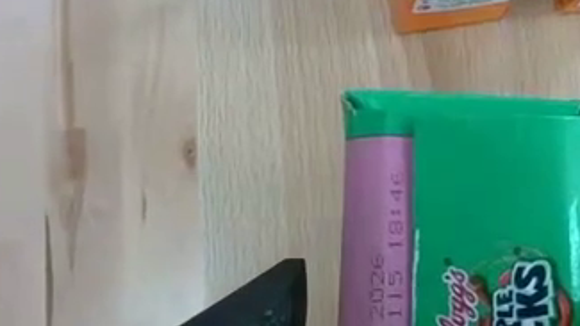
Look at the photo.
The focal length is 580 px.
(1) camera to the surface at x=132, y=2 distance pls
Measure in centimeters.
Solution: 39.7 centimeters
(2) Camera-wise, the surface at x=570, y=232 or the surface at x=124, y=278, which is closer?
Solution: The surface at x=570, y=232
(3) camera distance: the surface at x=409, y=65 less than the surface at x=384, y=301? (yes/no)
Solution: No
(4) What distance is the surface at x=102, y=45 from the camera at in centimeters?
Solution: 39.2 centimeters
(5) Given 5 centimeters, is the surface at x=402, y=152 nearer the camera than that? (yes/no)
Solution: No
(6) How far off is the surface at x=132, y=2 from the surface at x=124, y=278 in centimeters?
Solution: 17.4 centimeters
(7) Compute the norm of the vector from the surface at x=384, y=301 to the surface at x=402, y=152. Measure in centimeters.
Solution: 2.3 centimeters
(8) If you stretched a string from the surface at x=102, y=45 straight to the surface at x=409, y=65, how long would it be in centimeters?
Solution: 23.7 centimeters
